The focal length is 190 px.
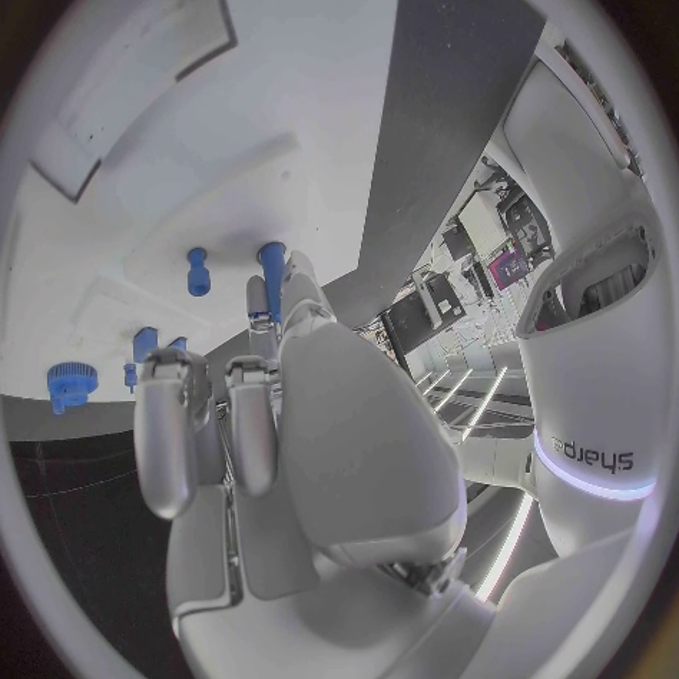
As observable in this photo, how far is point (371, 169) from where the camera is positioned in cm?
11.5

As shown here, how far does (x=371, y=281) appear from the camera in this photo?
12.62 inches

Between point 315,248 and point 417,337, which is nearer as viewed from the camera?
point 315,248

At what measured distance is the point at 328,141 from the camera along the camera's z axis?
0.268 ft

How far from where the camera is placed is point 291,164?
0.273ft

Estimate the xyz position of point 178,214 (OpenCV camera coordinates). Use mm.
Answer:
(-79, -49, 67)

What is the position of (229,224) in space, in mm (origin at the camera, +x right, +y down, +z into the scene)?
(-62, -53, 92)

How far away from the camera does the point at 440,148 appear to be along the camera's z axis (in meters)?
0.118

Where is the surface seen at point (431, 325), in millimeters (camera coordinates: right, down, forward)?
(635, -74, 1246)

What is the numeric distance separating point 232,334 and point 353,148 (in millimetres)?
211

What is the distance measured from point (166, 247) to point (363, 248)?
0.185m

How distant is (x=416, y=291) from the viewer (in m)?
1.335

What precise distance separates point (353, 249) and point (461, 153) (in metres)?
0.139

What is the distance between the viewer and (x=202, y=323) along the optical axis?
158 mm

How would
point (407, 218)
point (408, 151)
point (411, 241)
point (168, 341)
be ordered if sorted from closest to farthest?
point (408, 151), point (168, 341), point (407, 218), point (411, 241)

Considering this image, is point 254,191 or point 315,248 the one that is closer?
point 254,191

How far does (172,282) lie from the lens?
97 mm

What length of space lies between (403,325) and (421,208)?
3.942 feet

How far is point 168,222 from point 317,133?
8.3 centimetres

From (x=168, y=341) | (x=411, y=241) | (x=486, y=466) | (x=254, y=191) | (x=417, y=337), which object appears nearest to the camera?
(x=254, y=191)

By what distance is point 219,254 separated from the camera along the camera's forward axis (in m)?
0.105

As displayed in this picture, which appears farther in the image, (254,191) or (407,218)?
(407,218)

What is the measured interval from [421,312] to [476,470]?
1062 millimetres
